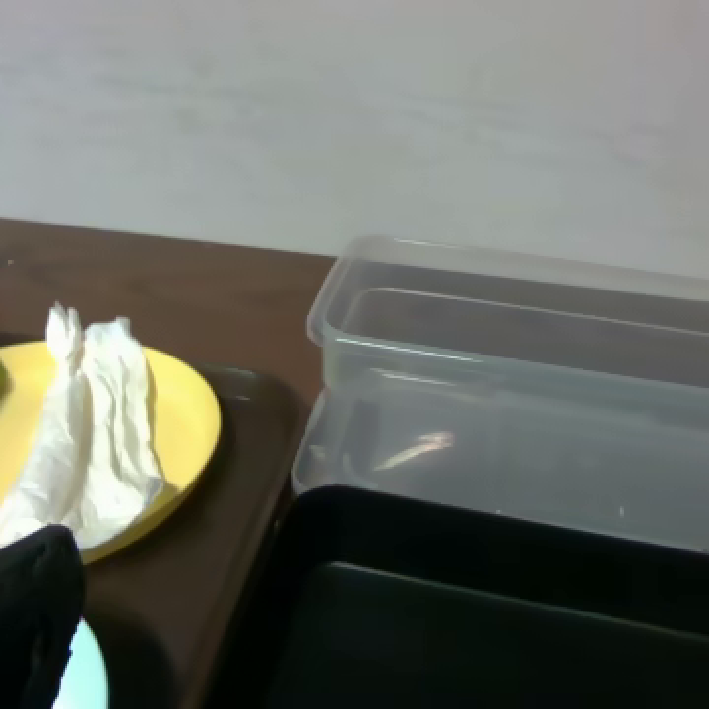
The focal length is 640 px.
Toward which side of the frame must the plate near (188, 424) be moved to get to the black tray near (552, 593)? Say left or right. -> Right
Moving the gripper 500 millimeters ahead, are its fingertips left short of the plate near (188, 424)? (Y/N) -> N
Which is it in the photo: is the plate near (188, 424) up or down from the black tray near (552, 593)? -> Up
